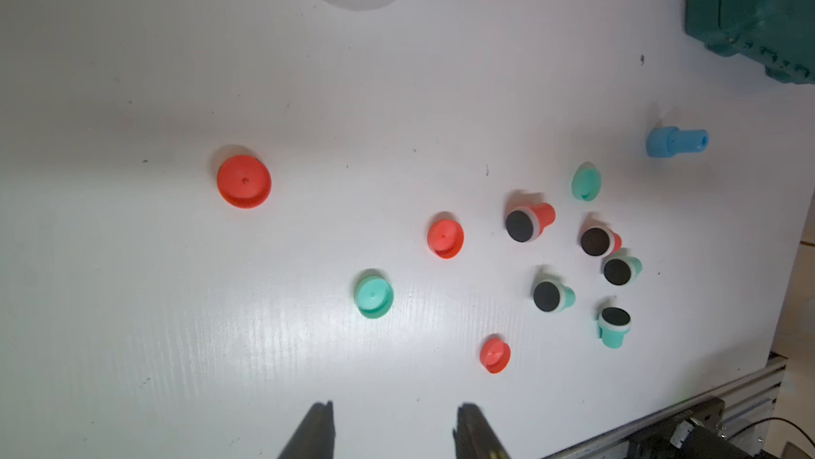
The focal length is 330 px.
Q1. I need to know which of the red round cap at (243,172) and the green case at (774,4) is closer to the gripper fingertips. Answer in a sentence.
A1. Considering the red round cap at (243,172) and the green case at (774,4), the one nearest the gripper tips turns out to be the red round cap.

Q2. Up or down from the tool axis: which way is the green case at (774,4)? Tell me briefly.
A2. Move up.

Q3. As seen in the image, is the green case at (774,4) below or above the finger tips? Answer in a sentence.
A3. In the image, the green case at (774,4) is above the finger tips.

